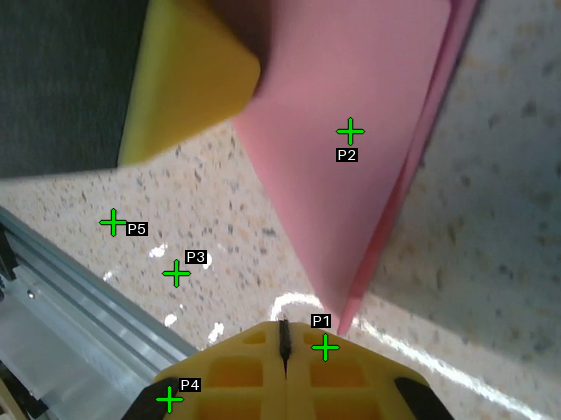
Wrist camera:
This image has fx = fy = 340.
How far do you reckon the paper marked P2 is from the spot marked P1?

5.2 centimeters

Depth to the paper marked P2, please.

8.5 centimeters

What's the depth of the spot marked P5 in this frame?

17.9 centimeters

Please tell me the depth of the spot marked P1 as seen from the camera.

7.5 centimeters

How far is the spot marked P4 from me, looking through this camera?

5.7 centimeters

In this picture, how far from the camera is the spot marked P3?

16.5 centimeters

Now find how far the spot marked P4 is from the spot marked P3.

11.2 centimeters

